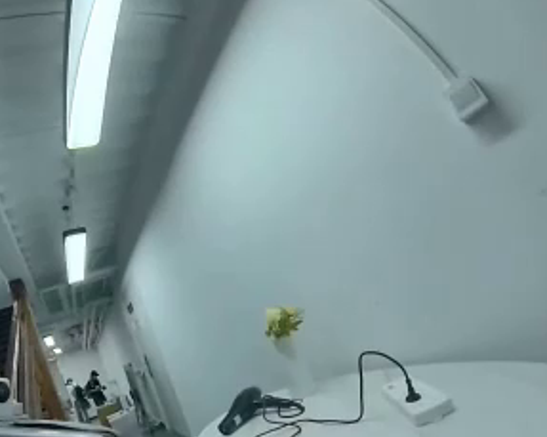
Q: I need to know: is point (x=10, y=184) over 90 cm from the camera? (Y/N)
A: Y.
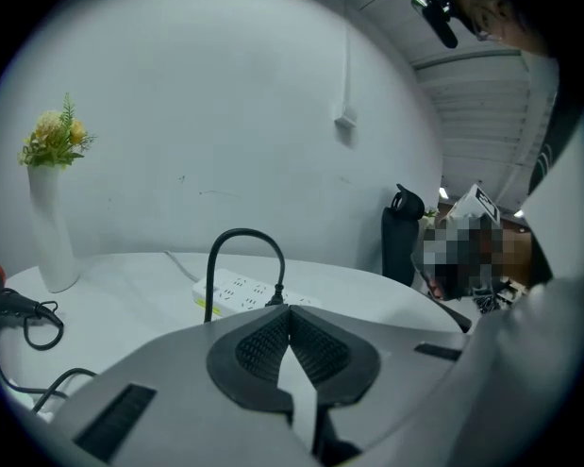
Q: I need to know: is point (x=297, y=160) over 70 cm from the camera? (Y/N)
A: N.
